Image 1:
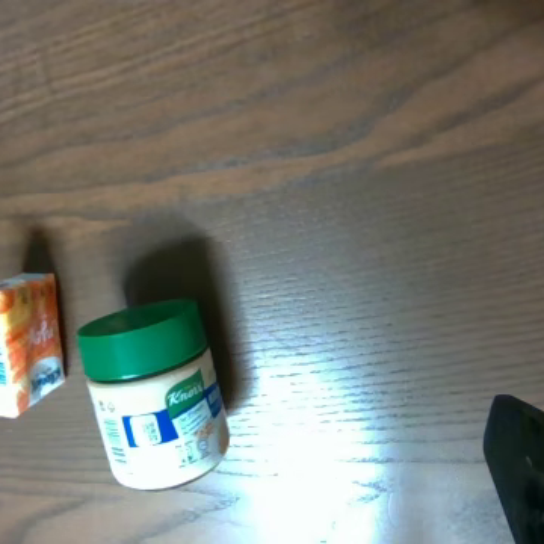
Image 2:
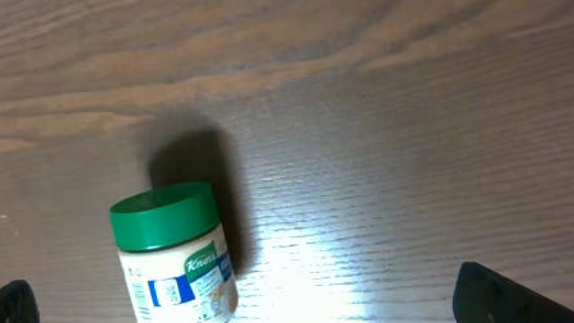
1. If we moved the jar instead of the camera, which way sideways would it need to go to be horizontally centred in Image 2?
right
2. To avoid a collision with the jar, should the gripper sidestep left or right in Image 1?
right
